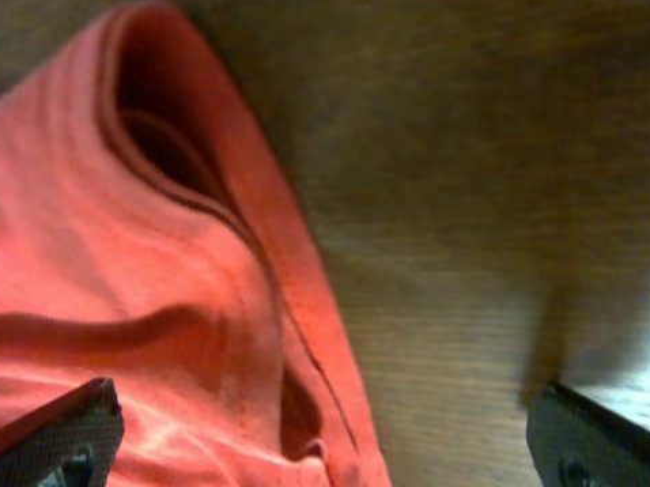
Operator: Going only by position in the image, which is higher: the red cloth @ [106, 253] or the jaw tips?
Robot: The red cloth @ [106, 253]
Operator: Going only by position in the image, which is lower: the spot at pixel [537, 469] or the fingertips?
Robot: The spot at pixel [537, 469]
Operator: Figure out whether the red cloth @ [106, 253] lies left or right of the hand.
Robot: Left
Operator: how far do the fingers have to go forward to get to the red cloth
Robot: 3.0cm
